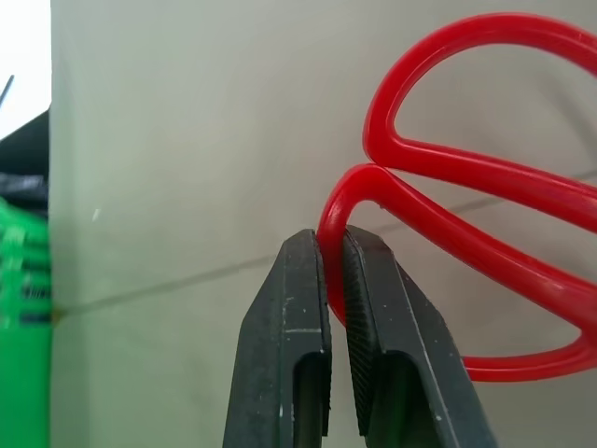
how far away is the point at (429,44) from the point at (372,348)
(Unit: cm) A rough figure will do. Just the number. 7
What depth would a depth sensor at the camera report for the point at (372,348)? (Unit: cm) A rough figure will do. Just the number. 6
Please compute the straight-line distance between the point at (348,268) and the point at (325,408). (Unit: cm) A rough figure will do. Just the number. 3
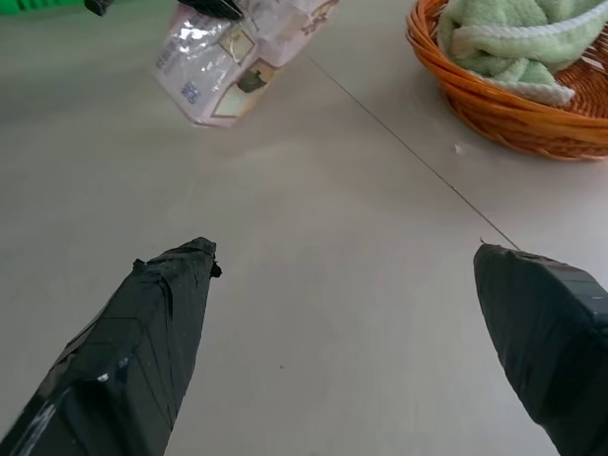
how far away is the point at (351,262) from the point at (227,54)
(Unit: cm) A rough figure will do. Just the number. 18
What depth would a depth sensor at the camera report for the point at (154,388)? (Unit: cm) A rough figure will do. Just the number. 7
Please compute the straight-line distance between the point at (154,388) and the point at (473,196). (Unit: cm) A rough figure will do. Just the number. 30
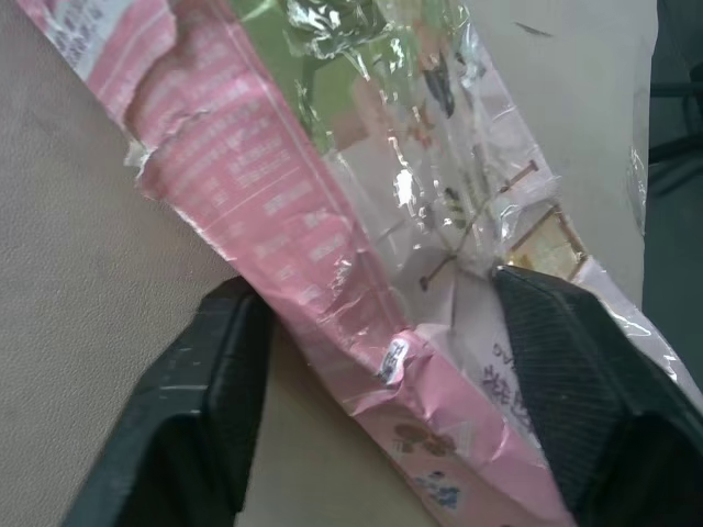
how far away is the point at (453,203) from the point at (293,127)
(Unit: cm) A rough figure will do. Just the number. 4
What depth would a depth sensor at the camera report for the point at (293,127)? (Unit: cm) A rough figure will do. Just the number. 7
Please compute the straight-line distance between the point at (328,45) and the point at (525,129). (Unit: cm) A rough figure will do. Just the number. 8
